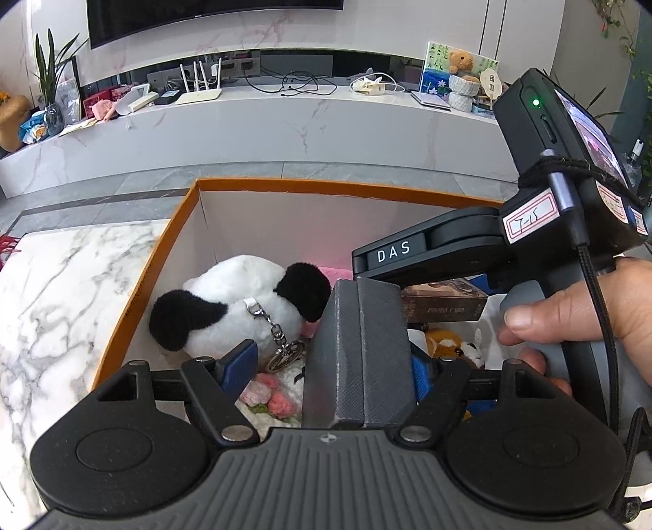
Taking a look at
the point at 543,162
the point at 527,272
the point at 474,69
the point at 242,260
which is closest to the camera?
the point at 543,162

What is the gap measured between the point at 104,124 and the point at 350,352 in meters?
1.563

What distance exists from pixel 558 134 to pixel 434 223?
76 mm

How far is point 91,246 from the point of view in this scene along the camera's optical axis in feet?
1.061

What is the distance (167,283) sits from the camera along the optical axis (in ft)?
0.591

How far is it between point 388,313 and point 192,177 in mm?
1302

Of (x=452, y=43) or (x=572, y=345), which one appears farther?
(x=452, y=43)

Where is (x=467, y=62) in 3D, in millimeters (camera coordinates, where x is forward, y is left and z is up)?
(1032, -638, 958)

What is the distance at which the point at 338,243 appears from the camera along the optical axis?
0.857ft

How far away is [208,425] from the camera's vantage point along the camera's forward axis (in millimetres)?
63

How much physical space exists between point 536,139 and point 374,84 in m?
1.277

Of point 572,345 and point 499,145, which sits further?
point 499,145

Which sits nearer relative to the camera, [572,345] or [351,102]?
[572,345]

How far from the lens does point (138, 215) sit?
1009 millimetres

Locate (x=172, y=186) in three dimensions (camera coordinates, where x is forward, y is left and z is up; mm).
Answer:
(1138, 660, 371)

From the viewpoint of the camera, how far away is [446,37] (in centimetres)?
102.7

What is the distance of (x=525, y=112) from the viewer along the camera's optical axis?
0.367ft

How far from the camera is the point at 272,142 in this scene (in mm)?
1204

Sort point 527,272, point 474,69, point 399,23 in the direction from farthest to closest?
point 474,69, point 399,23, point 527,272

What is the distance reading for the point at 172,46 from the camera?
0.996 metres

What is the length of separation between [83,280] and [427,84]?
5.018 ft

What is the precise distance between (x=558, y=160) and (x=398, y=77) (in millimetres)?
1515

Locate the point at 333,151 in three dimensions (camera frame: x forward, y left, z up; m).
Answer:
(1.254, -0.027, 0.533)
